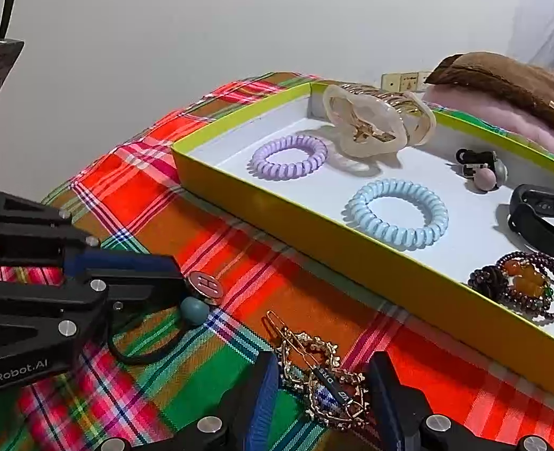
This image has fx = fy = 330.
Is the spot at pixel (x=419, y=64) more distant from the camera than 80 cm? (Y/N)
Y

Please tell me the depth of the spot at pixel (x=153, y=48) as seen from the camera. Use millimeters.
around 735 mm

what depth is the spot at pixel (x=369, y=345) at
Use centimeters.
around 12.2 cm

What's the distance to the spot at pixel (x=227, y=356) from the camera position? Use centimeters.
around 12.7 cm

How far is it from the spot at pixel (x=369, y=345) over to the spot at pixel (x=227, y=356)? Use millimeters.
around 59 mm

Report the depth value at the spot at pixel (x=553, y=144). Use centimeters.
around 28.5 cm

